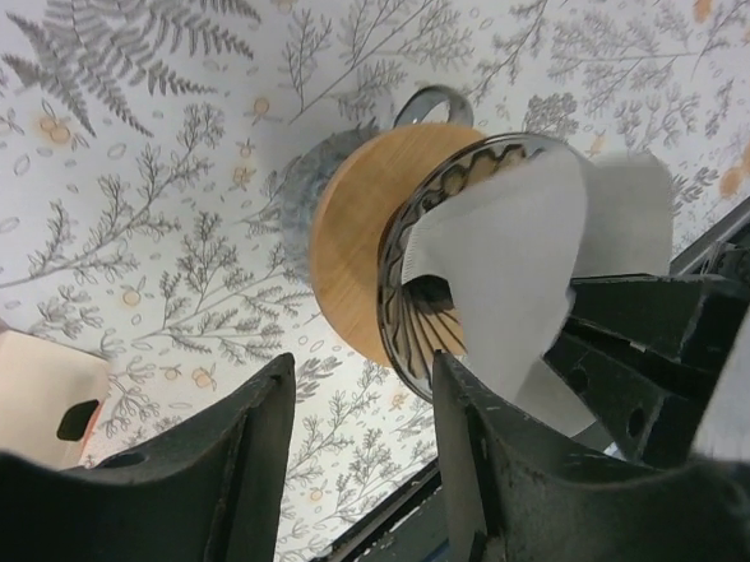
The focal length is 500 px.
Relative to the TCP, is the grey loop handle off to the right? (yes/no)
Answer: Yes
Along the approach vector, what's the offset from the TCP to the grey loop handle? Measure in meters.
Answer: 0.233 meters
